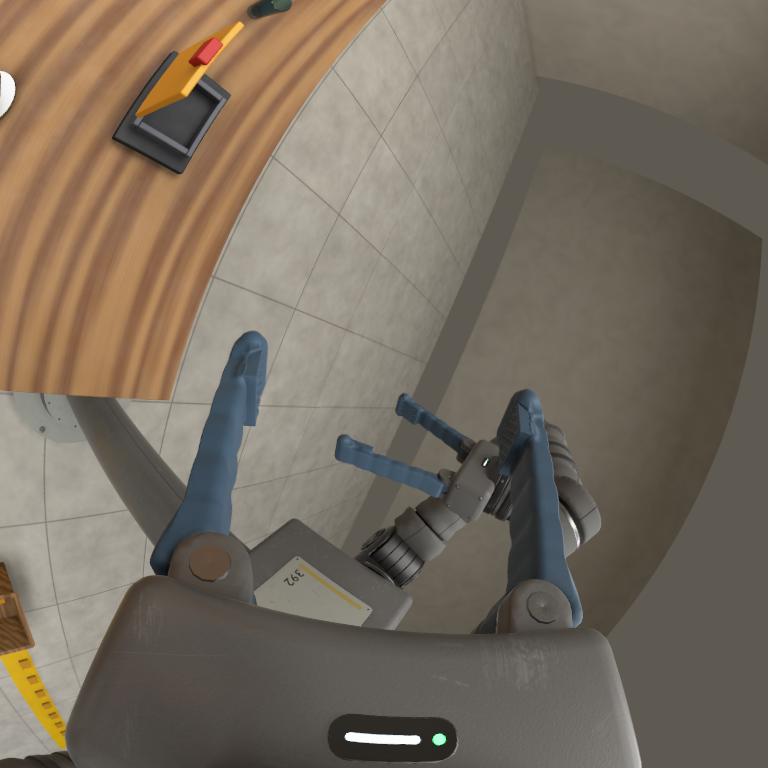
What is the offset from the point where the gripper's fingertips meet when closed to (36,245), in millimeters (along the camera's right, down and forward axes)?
(-379, -151, 47)

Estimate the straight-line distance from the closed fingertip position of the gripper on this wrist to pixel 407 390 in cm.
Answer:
391.1

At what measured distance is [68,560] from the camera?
1040 millimetres

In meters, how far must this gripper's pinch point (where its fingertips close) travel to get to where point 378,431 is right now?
3.691

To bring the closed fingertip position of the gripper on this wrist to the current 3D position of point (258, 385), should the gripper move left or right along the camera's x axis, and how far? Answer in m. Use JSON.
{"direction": "left", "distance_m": 0.054}

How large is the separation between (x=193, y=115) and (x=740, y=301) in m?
7.315

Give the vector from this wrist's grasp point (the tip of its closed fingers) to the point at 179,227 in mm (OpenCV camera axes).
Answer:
(-276, -211, 205)

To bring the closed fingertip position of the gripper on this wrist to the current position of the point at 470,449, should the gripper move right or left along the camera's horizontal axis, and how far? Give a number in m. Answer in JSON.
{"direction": "right", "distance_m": 0.103}

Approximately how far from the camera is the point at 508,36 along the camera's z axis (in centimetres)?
231.4

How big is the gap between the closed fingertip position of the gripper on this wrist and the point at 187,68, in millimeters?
322

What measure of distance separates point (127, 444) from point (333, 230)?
5.244ft

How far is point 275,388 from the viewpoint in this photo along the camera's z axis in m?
2.034

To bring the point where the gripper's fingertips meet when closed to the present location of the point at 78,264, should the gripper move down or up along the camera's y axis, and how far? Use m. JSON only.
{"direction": "up", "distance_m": 0.140}

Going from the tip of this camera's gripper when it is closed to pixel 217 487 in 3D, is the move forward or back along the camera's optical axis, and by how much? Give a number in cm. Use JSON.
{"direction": "back", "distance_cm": 9.3}

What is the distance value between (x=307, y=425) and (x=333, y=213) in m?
1.480

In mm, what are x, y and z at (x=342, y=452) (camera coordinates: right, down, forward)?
(-45, 75, 376)

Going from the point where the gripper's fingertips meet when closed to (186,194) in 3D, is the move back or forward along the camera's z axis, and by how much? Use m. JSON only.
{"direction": "forward", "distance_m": 0.189}

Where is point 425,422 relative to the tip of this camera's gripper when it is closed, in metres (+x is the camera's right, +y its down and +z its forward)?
(0.054, 0.051, 0.292)

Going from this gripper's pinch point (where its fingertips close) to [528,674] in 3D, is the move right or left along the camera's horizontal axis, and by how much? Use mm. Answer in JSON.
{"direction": "right", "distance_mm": 23}

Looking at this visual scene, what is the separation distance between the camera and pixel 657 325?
4.398 m
